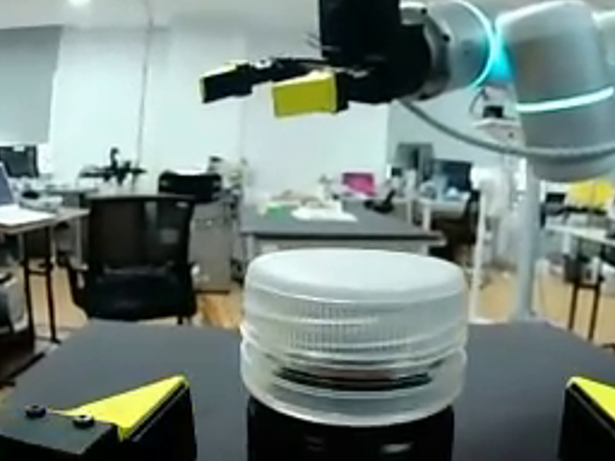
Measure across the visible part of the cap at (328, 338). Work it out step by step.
Real size ≈ 3.5 cm
Edge pixels: (241, 338), (467, 338)
Size in pixels = 467 - 241 = 226 px
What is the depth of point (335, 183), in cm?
390.0
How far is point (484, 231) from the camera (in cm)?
364.3
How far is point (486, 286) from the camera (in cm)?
390.8
